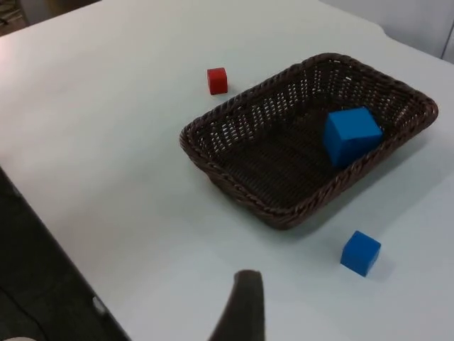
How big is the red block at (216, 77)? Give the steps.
True size ≈ 4.0 cm
Edges: (215, 68), (219, 93)
Apparent size = √((219 − 215)² + (93 − 68)²) = 25 px
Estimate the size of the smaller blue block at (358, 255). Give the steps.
True size ≈ 3.9 cm
Edges: (351, 268), (369, 237)
Apparent size = √((369 − 351)² + (268 − 237)²) = 36 px
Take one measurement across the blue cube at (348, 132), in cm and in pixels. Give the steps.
True size ≈ 6.8 cm
Edges: (325, 147), (373, 118)
Apparent size = √((373 − 325)² + (147 − 118)²) = 56 px
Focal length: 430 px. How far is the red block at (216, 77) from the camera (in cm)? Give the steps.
Distance = focal length × true size ÷ apparent size = 430 × 4.0 ÷ 25 = 68.8 cm
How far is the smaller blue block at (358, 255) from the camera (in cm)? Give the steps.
Distance = focal length × true size ÷ apparent size = 430 × 3.9 ÷ 36 = 46.6 cm
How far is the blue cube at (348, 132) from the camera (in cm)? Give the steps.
Distance = focal length × true size ÷ apparent size = 430 × 6.8 ÷ 56 = 52.2 cm
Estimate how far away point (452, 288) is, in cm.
44.6
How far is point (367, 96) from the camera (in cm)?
61.5
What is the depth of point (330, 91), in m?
0.65
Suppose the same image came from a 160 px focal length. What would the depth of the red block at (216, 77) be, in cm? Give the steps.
Distance = focal length × true size ÷ apparent size = 160 × 4.0 ÷ 25 = 25.6 cm
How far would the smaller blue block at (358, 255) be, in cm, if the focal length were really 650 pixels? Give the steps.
Distance = focal length × true size ÷ apparent size = 650 × 3.9 ÷ 36 = 70.4 cm
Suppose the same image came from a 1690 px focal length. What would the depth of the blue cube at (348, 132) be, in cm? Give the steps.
Distance = focal length × true size ÷ apparent size = 1690 × 6.8 ÷ 56 = 205.2 cm
